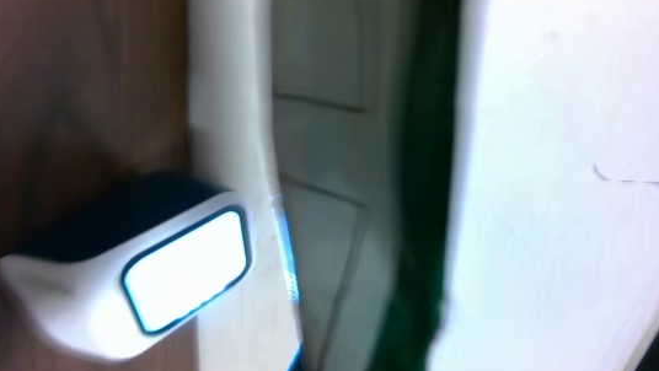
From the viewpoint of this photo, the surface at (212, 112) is 30.2 centimeters away.
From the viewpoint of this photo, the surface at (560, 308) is 23.9 centimeters away.
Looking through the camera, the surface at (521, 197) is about 22.5 centimeters away.
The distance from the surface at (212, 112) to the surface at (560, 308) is 27.1 centimeters.
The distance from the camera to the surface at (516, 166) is 22.1 centimeters.
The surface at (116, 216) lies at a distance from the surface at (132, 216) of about 1.1 centimeters.
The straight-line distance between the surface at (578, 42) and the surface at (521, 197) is 8.6 centimeters.
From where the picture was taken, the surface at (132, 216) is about 25.3 centimeters away.
